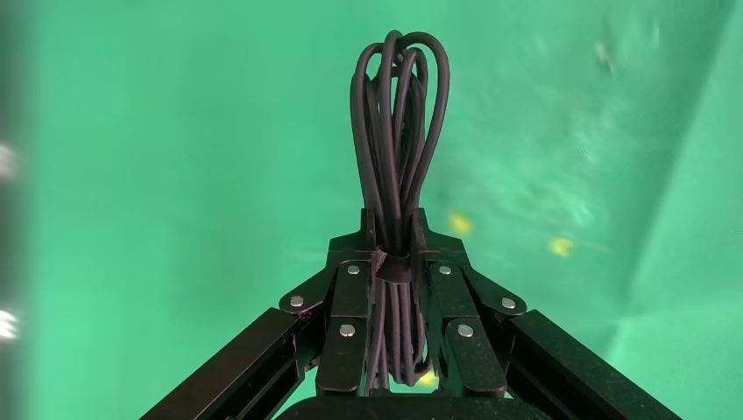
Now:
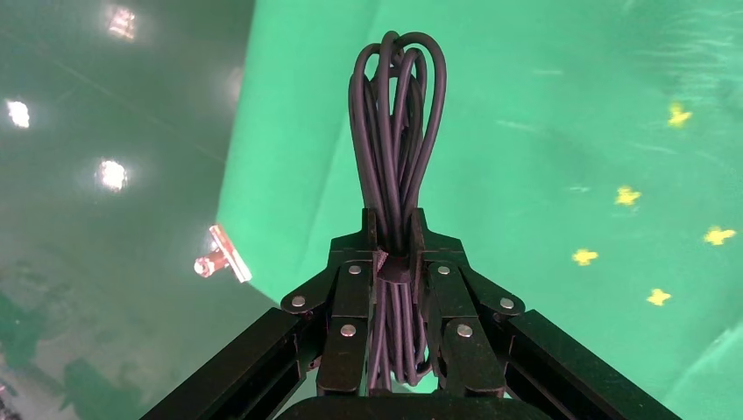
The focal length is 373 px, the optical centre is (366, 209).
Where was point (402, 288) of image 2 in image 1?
moved
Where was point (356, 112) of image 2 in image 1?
moved
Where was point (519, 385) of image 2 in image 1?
on the gripper
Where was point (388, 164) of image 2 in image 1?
moved
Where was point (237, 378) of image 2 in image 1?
on the gripper
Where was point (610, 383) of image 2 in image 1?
on the gripper
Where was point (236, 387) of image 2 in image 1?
on the gripper
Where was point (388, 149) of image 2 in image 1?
moved
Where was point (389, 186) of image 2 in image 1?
moved
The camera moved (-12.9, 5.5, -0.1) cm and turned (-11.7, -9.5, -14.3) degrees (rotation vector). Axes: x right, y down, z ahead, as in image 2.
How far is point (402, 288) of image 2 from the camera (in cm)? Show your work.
Same point in image 1: it moved, so can't triangulate
Depth ≈ 15.4 cm
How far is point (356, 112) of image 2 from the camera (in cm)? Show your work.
Same point in image 1: it moved, so can't triangulate
Depth ≈ 14.9 cm
